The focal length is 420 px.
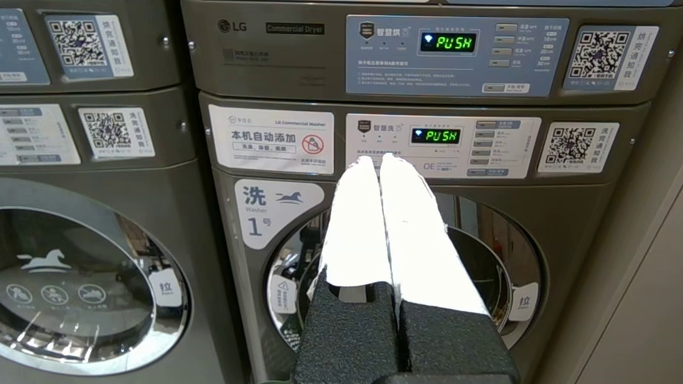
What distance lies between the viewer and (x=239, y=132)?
0.642 meters

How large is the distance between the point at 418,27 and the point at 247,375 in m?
0.943

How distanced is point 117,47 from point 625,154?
77.5cm

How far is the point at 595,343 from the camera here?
0.898 m

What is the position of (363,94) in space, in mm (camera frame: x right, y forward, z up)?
(30, 589, 136)

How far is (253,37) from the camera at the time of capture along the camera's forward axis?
0.558 m

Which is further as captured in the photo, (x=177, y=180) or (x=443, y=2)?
(x=177, y=180)

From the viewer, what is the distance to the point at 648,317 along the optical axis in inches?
32.60

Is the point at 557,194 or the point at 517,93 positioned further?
the point at 557,194

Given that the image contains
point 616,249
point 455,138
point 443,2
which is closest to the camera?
point 443,2

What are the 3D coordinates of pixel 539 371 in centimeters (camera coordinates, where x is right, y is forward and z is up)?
(48.2, 103.2, -43.8)

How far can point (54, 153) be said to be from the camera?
0.677 meters

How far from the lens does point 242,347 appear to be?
104.0cm

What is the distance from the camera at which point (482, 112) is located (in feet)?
1.958

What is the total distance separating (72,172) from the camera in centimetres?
69.8

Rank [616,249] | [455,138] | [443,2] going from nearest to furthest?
1. [443,2]
2. [455,138]
3. [616,249]

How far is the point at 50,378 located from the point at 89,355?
144 millimetres

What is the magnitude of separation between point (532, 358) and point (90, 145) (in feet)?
3.246

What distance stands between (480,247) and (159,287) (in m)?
0.630

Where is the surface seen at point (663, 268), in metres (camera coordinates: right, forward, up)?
(0.581, 0.759, -0.139)

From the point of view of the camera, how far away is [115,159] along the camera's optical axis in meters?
0.693

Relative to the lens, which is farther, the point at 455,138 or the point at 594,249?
the point at 594,249

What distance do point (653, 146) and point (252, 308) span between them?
0.783 m
